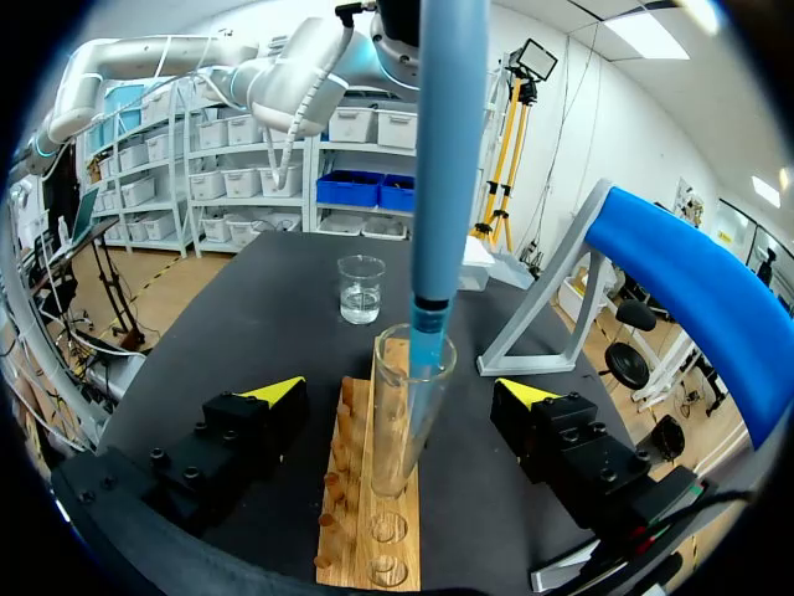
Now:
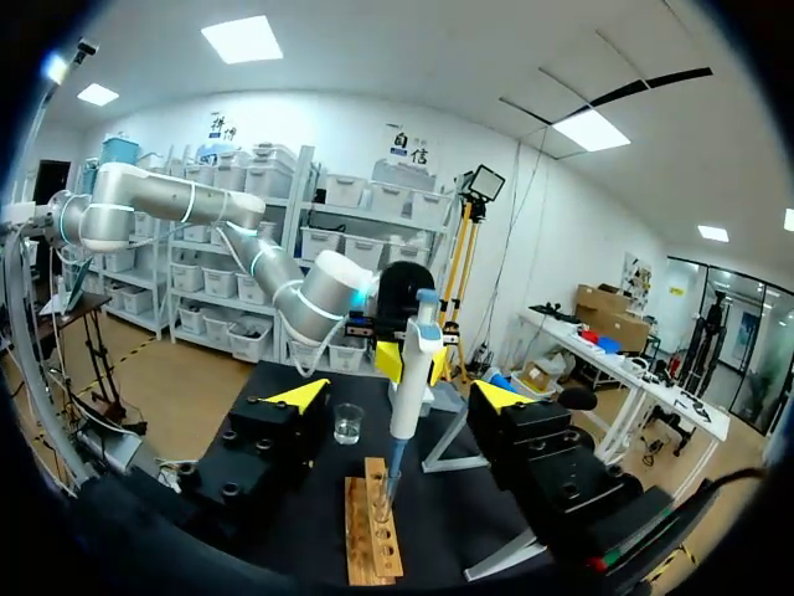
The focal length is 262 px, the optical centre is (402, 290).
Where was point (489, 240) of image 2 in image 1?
[540, 129]
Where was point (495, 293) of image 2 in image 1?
[547, 187]
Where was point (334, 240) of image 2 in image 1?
[365, 117]
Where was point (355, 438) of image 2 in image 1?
[372, 314]
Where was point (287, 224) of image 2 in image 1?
hidden
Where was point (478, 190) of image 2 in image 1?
[527, 65]
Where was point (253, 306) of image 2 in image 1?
[279, 199]
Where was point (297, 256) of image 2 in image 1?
[324, 139]
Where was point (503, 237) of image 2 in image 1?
[554, 129]
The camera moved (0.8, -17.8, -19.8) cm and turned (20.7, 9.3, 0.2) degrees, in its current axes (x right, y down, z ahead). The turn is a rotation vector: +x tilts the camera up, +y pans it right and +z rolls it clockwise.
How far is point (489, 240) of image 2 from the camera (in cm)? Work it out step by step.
Same point in image 1: (540, 129)
Lens distortion: too large to triangulate
Estimated depth ≈ 256.1 cm
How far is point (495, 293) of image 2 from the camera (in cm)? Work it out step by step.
Same point in image 1: (547, 187)
Lens distortion: too large to triangulate
Estimated depth ≈ 267.8 cm
